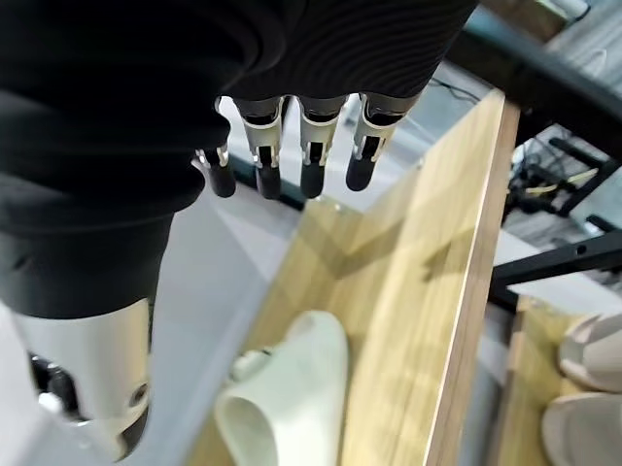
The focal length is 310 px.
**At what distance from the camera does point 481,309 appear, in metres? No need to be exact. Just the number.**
0.15

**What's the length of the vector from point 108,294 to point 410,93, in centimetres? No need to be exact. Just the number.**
9

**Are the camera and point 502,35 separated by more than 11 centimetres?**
Yes.

